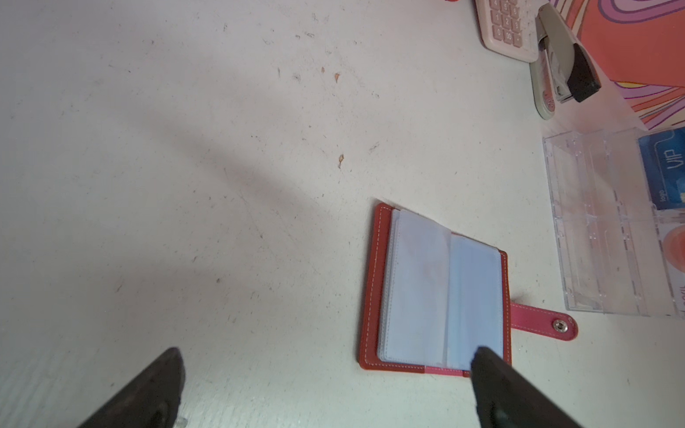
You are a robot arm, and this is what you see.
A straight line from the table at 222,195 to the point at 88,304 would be 0.076m long.
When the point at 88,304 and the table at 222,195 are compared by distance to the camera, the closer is the point at 88,304.
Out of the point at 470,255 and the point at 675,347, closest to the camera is the point at 470,255.
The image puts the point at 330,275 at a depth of 0.195m.
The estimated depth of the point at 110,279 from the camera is 0.133m.
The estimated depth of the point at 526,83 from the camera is 0.399m.
